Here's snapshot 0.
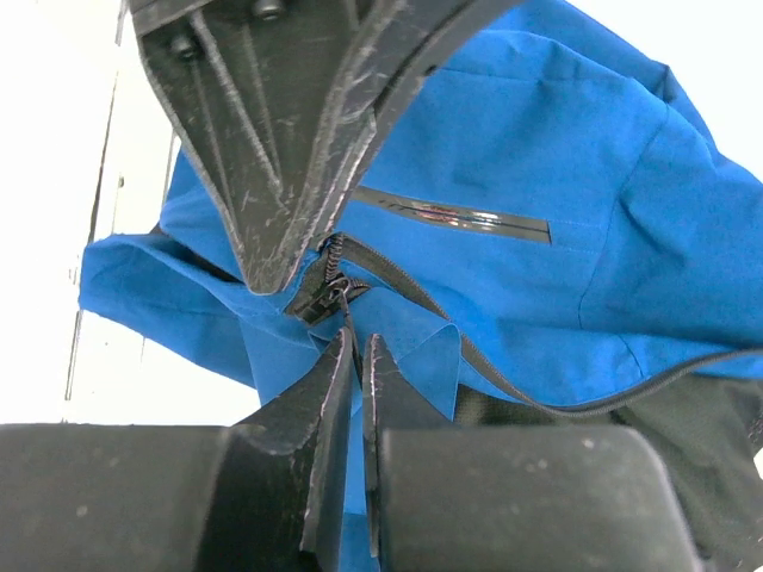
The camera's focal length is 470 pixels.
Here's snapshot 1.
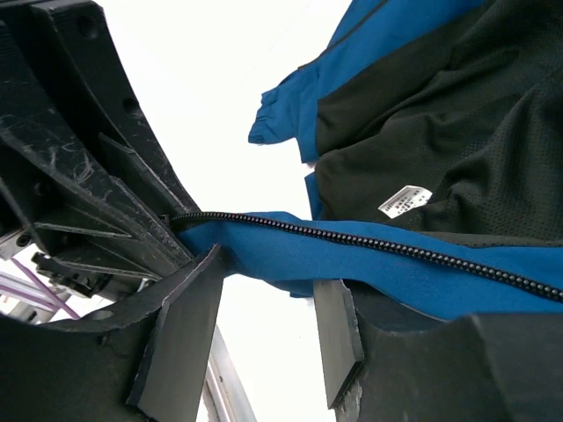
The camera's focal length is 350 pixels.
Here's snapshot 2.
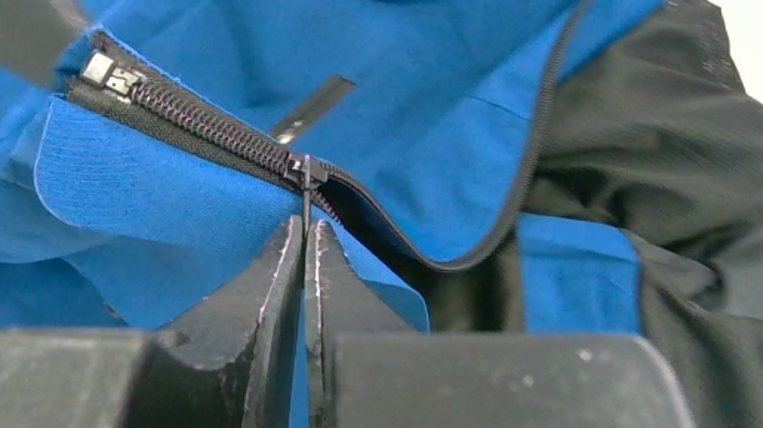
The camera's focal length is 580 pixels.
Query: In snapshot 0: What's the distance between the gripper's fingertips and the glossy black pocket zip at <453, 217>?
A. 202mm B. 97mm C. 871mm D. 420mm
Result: A
